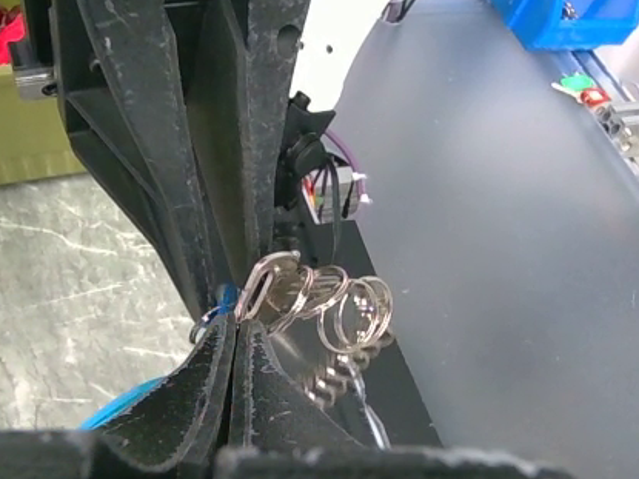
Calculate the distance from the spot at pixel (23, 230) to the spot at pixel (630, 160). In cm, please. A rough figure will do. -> Approximately 70 centimetres.
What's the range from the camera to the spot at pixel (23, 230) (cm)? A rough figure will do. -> Roughly 53 centimetres.
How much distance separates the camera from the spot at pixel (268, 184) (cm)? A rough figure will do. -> It's 17 centimetres away.
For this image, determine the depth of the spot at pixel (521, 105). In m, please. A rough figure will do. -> Maybe 0.78 metres.
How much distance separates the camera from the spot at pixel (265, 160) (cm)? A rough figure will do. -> 16 centimetres or so.
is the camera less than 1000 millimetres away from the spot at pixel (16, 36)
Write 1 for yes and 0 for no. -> 1
